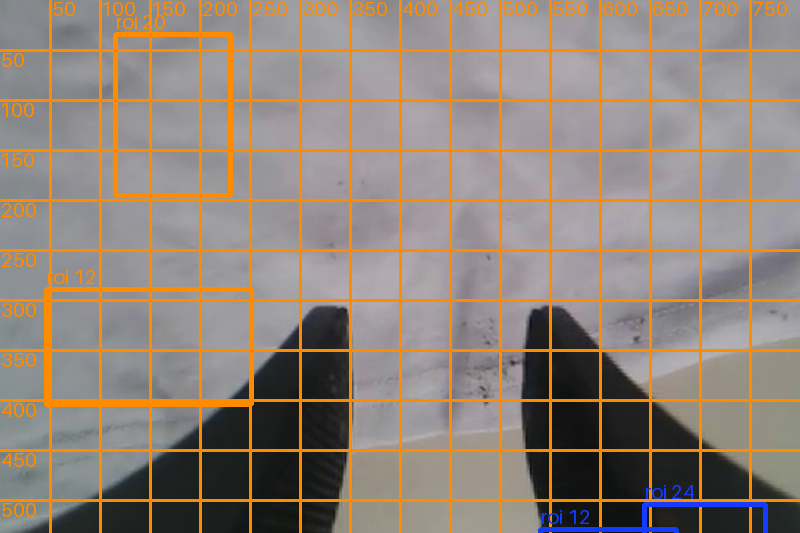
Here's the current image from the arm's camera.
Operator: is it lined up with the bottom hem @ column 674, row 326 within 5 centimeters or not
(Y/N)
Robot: N
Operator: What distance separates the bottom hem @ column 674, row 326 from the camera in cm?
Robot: 22.3
